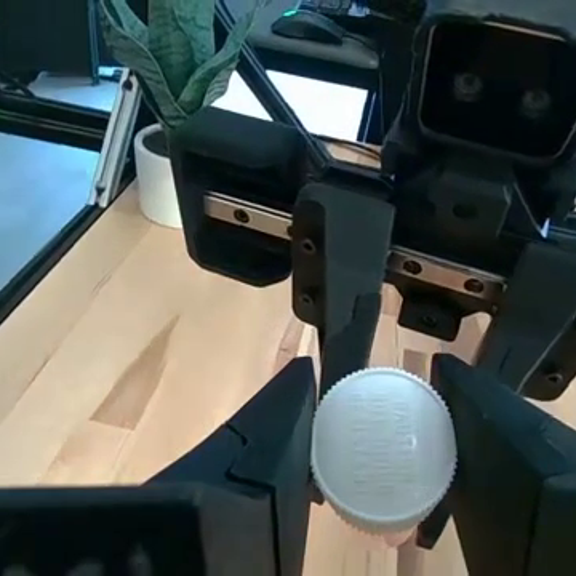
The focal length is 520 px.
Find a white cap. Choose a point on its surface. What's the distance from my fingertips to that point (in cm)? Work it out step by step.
Where the fingertips would meet: at (377, 377), depth ≈ 10.9 cm
White cap: at (383, 456), depth ≈ 8.5 cm
Ahead = object depth − fingertip depth = 8.5 − 10.9 = -2.4 cm
Right of the fingertips ≈ -0.1 cm
Down from the fingertips ≈ 0.9 cm
Straight-line distance = √(ahead² + right² + down²) = √((-2.4)² + (-0.1)² + 0.9²) = 2.6 cm
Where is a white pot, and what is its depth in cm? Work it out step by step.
Pixel: (154, 178)
Edges: (146, 129), (162, 225)
Apparent size = √((162 − 146)² + (225 − 129)²) = 97 px
Actual size ≈ 9.7 cm
Depth = focal length × actual size ÷ apparent size = 520 × 9.7 ÷ 97 = 52.0 cm
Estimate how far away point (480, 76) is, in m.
0.136
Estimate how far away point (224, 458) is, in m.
0.064
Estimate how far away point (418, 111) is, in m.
0.148
